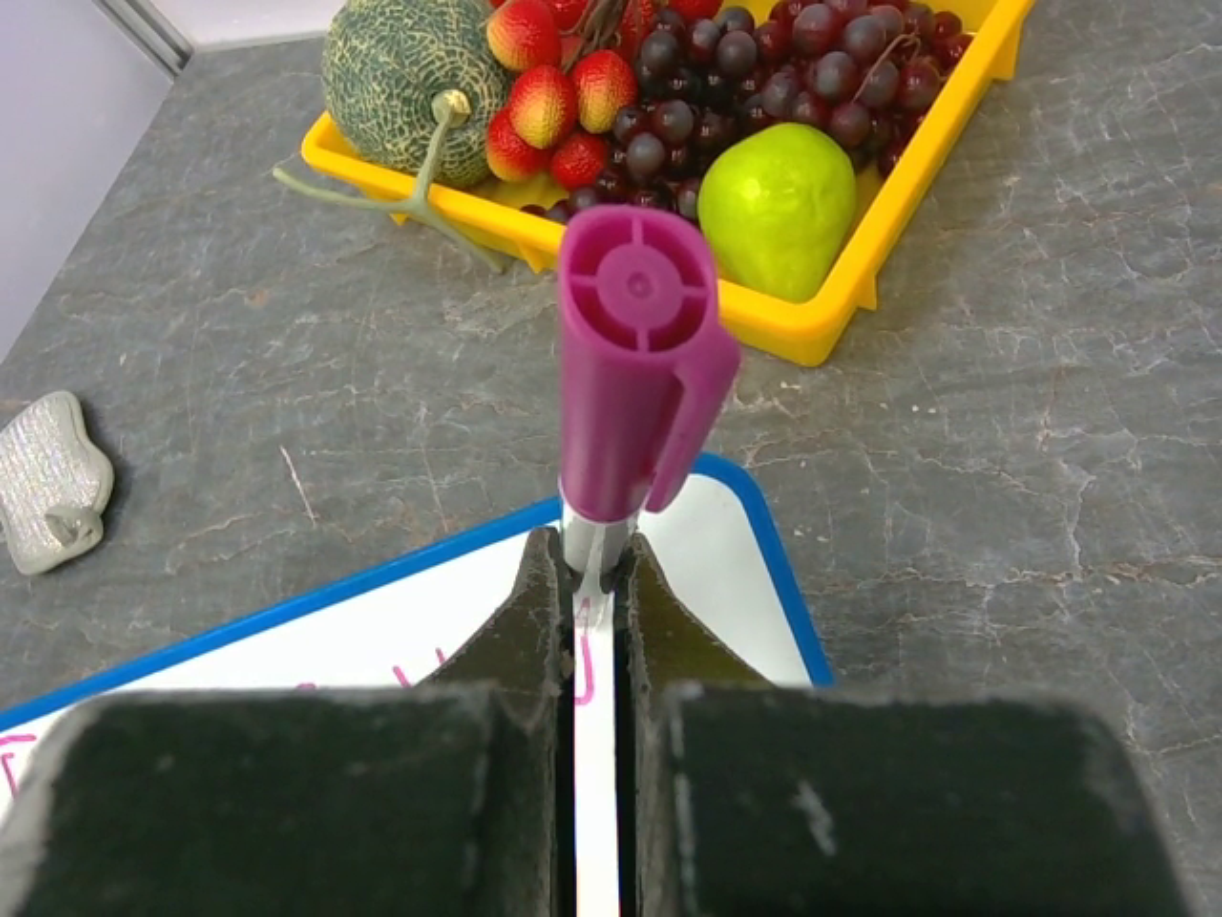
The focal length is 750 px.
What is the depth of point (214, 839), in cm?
3.1
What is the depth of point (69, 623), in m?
0.465
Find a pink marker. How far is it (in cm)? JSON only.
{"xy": [652, 358], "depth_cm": 5.6}
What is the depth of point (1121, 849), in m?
0.031
